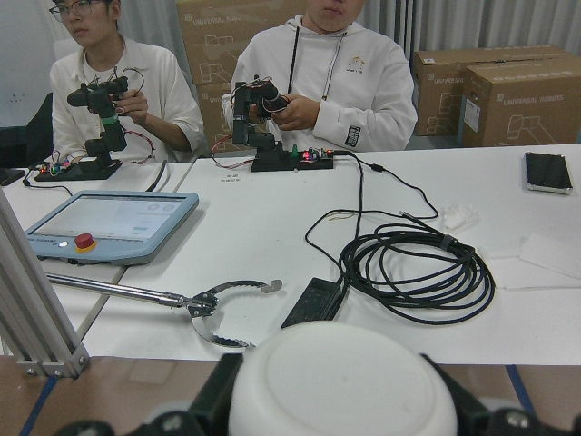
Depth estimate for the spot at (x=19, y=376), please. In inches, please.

Around 18.2 in.

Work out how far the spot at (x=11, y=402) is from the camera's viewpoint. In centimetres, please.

I'd estimate 43.7 cm.

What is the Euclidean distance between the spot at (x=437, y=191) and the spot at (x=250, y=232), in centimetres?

Somewhere around 39.3 cm.

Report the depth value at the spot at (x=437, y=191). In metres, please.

Roughly 0.871 m from the viewpoint.

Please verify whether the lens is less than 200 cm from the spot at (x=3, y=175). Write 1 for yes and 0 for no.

1

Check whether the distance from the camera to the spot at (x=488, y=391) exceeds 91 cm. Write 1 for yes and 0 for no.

0

